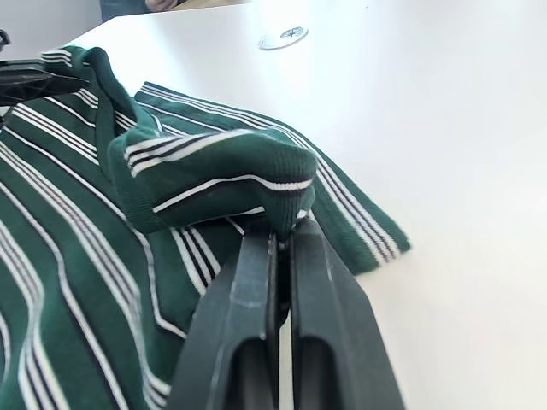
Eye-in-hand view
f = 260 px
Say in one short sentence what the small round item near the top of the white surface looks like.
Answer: It looks like a round, light-coloured disc or fitting with a darker centre.
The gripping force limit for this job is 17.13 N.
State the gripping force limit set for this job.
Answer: 17.13 N
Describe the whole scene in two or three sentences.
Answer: A dark gripper at the bottom of the view pinches a green garment or cloth with white and dark stripes over a white tabletop. Another dark gripper tip reaches in from the left and touches the fabric. A small round fitting is set in the table near the top.
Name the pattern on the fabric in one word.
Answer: Striped
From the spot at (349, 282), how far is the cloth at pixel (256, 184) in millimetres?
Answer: 40 millimetres
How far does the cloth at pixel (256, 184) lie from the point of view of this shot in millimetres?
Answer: 81 millimetres
